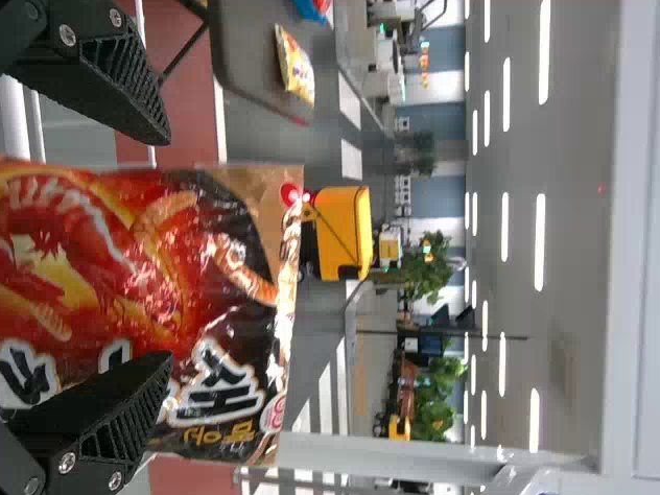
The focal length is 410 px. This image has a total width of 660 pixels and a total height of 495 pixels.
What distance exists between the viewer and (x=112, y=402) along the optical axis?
11.9cm

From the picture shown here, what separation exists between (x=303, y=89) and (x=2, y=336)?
1265mm

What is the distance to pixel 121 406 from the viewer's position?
0.12 m

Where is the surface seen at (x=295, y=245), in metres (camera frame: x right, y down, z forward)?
(-0.019, -0.001, 0.225)

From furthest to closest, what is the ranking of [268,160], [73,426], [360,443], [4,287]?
1. [268,160]
2. [360,443]
3. [4,287]
4. [73,426]

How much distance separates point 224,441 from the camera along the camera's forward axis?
0.21 metres

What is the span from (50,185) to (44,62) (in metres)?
0.10

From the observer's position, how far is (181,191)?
19.3 centimetres

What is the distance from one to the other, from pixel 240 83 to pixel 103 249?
89.4cm

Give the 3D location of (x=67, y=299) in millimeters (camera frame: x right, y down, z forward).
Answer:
(-115, 23, 180)

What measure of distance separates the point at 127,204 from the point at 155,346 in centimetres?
6.7

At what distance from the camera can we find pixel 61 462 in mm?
90

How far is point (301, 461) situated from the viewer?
237 mm

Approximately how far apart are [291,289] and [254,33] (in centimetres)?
102.1

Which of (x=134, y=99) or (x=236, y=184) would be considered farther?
(x=236, y=184)

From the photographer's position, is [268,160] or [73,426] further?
[268,160]

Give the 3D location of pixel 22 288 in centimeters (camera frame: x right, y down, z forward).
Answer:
(-13.2, 1.8, 17.7)

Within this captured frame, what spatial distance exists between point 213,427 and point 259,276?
0.08 m

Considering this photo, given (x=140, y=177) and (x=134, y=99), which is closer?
(x=134, y=99)

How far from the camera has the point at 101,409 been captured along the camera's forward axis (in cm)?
11.3

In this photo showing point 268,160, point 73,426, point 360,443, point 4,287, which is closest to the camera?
point 73,426

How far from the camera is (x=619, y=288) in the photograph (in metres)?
0.19

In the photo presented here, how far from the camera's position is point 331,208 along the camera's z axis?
10.421 ft
